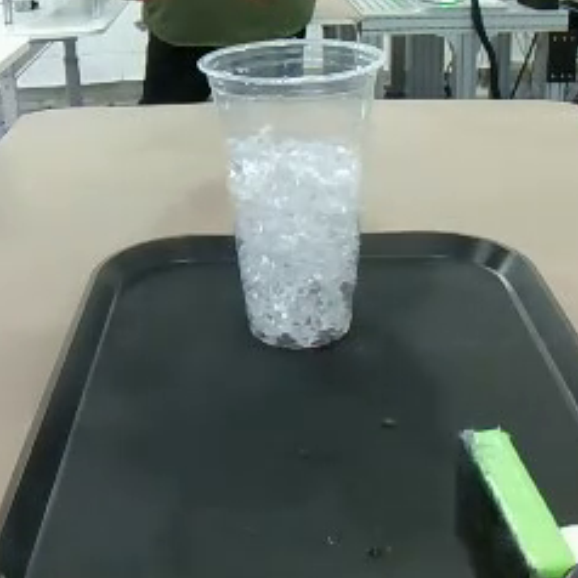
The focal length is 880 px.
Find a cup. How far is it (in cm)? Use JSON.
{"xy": [292, 98], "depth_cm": 39.1}
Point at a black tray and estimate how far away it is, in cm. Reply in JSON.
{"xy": [227, 513], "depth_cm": 34.2}
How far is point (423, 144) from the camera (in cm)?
75.1
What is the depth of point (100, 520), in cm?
34.2
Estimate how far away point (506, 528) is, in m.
0.109
